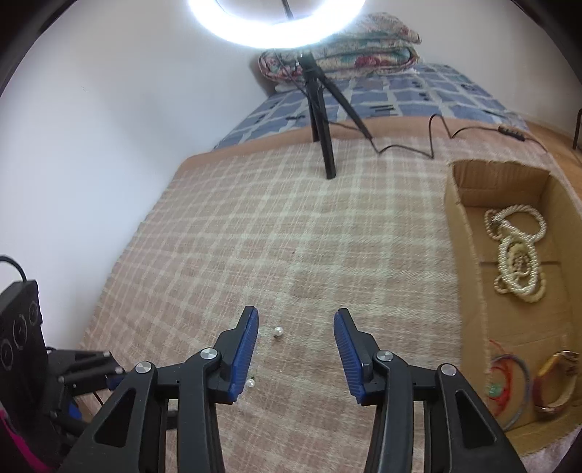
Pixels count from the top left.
depth to the plaid blanket at (255, 237):
30.4 centimetres.
depth to the point at (191, 124):
60.7 centimetres.
depth to the point at (186, 92):
54.7 centimetres.
depth to the point at (426, 308):
16.9 centimetres.
depth to the point at (336, 224):
26.5 centimetres.
depth to the point at (326, 165):
33.0 centimetres.
the point at (343, 249) depth:
24.1 centimetres.
the point at (196, 257) depth value:
32.5 centimetres.
